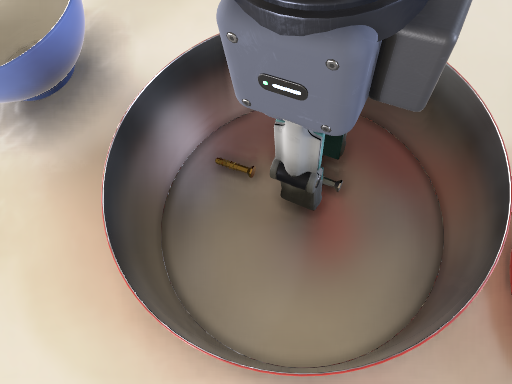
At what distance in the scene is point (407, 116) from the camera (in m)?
0.238

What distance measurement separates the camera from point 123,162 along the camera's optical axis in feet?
0.662

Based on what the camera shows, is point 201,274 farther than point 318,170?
Yes

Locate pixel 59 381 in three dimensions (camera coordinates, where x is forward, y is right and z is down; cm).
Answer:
(22.1, -12.4, 11.9)

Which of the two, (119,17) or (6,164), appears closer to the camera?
(6,164)

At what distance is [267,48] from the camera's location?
11.0cm

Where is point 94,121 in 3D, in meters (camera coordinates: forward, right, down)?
(0.311, -0.143, -0.062)

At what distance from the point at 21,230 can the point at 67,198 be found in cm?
4.1

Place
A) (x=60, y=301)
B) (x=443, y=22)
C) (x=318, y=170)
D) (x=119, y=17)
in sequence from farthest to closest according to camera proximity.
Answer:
(x=119, y=17), (x=60, y=301), (x=318, y=170), (x=443, y=22)

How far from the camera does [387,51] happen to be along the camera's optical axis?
115 mm

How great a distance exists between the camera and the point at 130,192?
21.0cm

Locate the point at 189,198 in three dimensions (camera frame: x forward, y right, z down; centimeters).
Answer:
(26.2, -4.9, 0.5)

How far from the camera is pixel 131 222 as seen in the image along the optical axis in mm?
204

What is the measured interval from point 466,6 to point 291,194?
0.434 ft

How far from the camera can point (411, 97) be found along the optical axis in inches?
4.99

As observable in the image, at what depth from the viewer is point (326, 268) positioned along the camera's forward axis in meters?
0.227

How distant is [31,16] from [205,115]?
0.232 m

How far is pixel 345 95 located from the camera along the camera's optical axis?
0.373 feet

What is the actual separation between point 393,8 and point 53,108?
1.049ft

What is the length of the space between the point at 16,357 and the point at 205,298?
5.13 inches

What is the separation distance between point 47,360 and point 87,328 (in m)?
0.030

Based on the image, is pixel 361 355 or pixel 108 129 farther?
pixel 108 129

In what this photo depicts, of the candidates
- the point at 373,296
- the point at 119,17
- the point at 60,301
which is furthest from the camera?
the point at 119,17
